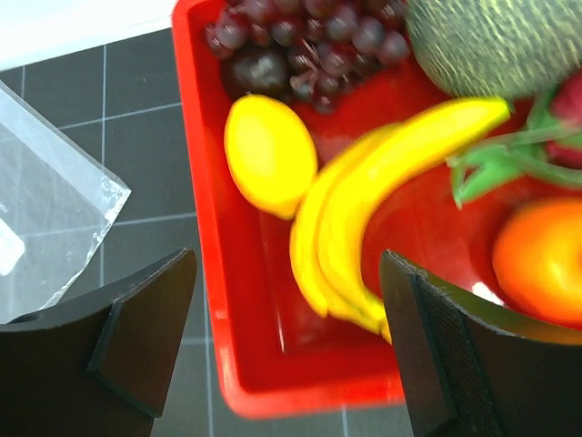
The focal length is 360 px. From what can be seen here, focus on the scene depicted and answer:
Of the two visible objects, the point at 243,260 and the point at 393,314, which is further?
the point at 243,260

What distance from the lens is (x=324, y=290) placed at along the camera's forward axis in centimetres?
22.8

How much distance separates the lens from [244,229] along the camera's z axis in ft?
0.854

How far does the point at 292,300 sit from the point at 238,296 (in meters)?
0.061

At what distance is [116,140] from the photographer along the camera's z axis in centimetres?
34.3

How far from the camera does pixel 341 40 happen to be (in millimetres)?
222

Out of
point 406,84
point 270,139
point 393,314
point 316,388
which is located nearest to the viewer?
point 393,314

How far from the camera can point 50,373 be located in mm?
61

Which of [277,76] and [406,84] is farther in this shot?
[406,84]

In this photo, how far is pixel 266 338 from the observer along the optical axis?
0.840 ft

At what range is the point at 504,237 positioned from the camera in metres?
0.222

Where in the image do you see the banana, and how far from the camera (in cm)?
(364, 209), 21.5 cm

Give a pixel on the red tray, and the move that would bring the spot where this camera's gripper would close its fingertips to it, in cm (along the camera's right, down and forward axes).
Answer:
[195, 182], offset (-6.0, -4.1, 8.3)

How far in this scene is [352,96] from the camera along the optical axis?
0.288 metres

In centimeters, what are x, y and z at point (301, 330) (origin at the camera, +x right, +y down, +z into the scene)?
(0.7, 8.7, 27.6)

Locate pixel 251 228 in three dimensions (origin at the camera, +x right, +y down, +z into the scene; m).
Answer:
(-0.031, 0.008, 0.273)

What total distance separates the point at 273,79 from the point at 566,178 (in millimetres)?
201

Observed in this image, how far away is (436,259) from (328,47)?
16.6 cm

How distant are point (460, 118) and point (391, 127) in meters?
0.043

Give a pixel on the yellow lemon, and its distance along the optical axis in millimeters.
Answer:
(268, 155), 241 millimeters
